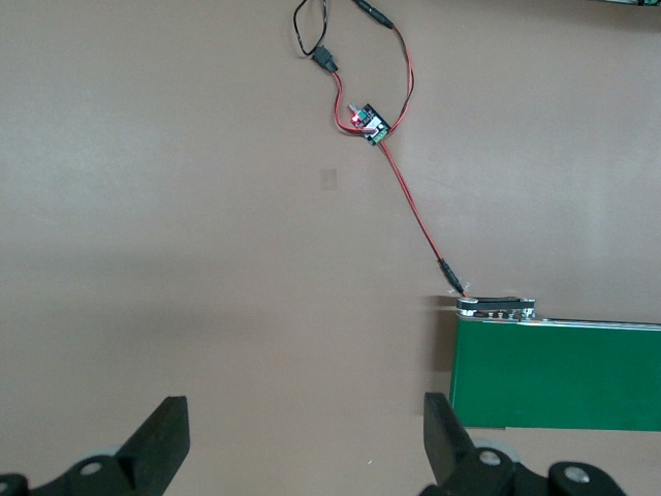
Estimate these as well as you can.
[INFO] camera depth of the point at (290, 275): 58 centimetres
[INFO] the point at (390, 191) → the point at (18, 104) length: 52 centimetres
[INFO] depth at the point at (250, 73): 55 centimetres
